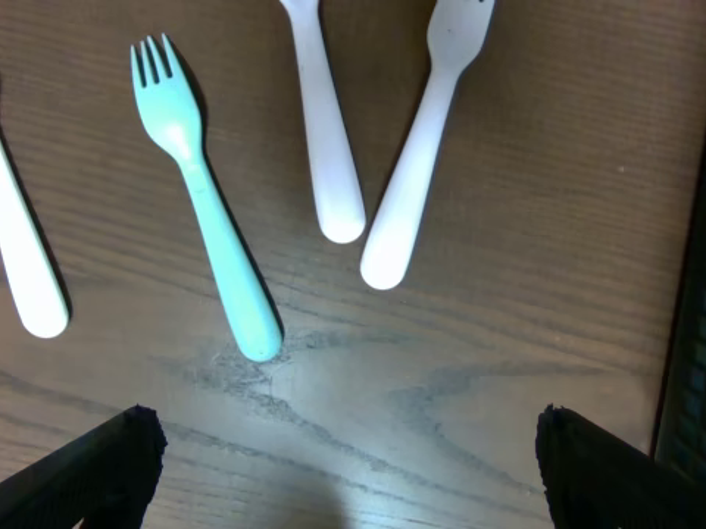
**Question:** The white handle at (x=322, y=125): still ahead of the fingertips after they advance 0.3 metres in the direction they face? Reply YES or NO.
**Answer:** NO

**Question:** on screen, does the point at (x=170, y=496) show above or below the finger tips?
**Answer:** The point at (x=170, y=496) appears below the finger tips in the image.

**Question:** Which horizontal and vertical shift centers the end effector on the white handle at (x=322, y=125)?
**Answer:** Shift 0.010 metres to the left and 0.034 metres up.

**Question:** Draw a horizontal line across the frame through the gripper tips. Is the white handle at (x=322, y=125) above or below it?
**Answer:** In the frame, the white handle at (x=322, y=125) is above the gripper tips.

